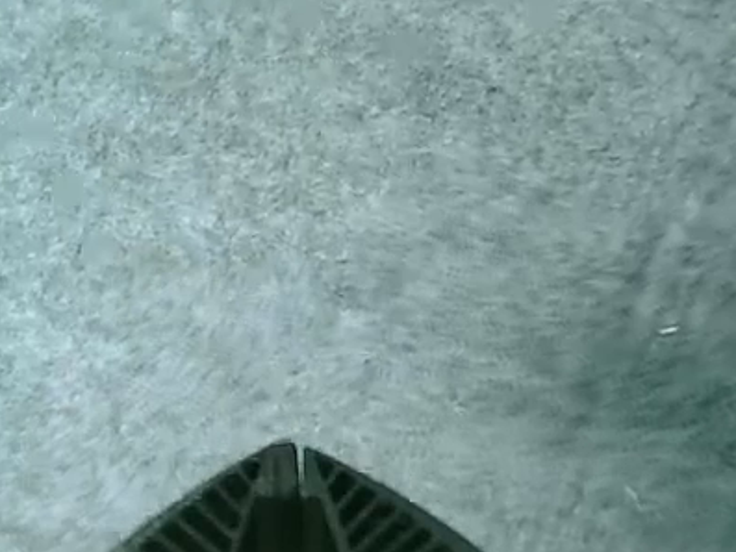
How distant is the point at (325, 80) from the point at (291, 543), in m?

0.134 metres

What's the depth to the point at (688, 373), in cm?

19.3 centimetres

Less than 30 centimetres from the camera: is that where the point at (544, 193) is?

yes

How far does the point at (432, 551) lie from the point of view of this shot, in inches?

4.0 inches

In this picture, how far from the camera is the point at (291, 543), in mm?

120 millimetres

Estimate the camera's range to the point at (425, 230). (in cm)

21.0 centimetres

